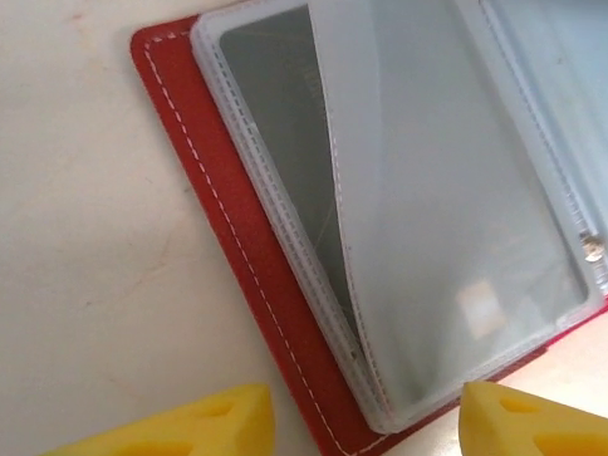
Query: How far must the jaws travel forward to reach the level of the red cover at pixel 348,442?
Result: 0.3 inches
